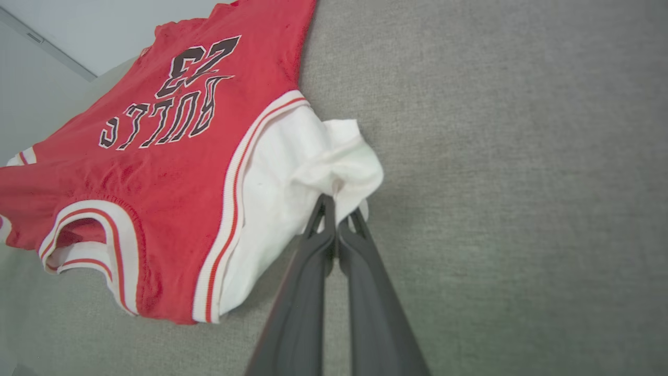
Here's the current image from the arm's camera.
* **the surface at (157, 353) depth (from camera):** 157 mm.
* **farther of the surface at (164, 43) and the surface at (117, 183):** The surface at (164, 43).
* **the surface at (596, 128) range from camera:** 117 mm.
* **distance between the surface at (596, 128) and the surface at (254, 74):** 236 mm.
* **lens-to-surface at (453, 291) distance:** 113 mm.
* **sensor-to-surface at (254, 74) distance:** 224 mm.
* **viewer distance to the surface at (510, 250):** 111 mm.
